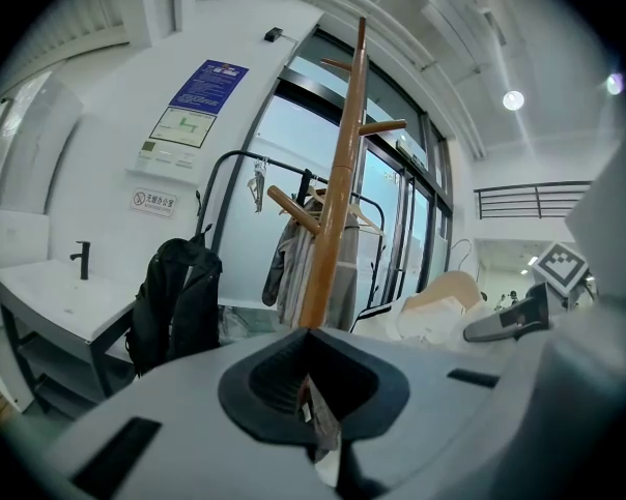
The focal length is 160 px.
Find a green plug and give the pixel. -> Not found.
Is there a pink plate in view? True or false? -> False.
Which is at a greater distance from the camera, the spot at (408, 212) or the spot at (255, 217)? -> The spot at (408, 212).
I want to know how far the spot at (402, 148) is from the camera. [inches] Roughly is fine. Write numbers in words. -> Sixty-four inches.
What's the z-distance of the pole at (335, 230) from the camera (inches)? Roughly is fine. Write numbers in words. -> Eight inches.
